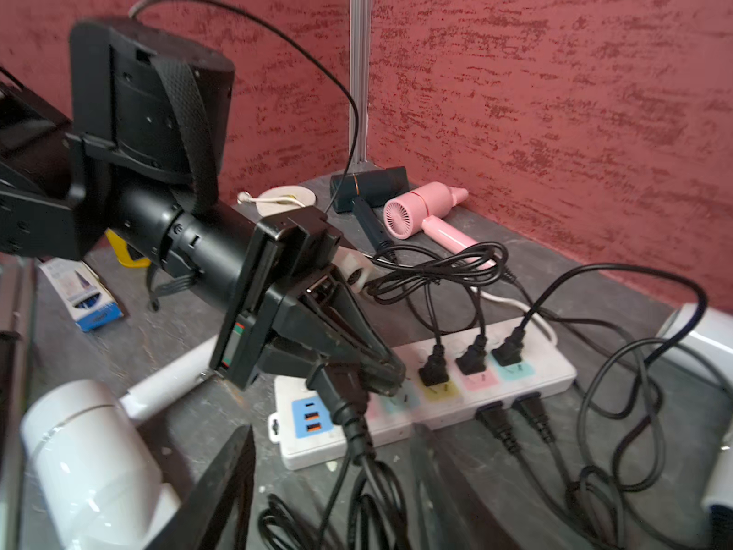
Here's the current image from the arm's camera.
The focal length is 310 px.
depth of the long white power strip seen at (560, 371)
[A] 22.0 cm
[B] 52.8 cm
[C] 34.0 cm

[C]

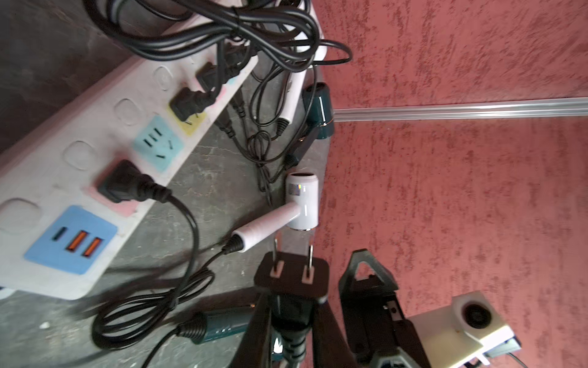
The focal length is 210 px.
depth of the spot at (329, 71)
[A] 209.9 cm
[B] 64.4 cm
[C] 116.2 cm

[B]

